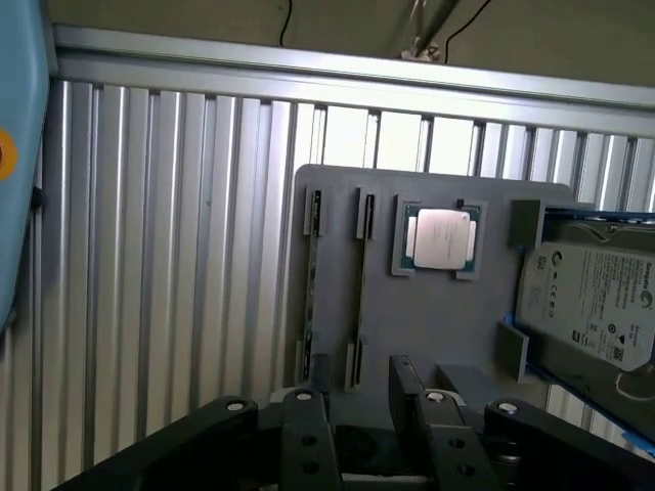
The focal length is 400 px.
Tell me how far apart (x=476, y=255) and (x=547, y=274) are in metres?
0.05

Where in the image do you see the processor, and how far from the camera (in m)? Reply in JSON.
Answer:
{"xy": [442, 237], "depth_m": 0.285}

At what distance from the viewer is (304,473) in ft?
0.24

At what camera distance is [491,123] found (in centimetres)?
30.2

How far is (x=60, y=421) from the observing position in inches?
12.29

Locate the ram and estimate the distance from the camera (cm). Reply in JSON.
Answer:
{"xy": [359, 293], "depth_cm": 30.0}

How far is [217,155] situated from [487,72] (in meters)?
0.21

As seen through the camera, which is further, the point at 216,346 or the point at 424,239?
the point at 216,346

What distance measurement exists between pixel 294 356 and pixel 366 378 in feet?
0.19

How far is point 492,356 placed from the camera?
12.18 inches

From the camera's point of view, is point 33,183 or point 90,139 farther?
point 90,139

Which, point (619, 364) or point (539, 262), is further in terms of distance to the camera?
point (539, 262)

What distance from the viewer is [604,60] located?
1156mm

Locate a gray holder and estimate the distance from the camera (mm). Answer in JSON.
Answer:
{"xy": [440, 317], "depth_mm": 305}

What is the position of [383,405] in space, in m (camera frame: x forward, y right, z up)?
(0.310, 0.044, -0.120)

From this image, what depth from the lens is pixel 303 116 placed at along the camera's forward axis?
29.7 centimetres

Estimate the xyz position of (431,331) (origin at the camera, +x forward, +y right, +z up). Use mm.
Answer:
(306, 80, -62)

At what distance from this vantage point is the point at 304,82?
296 millimetres

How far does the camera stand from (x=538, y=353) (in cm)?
27.0

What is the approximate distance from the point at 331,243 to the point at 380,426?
0.15m
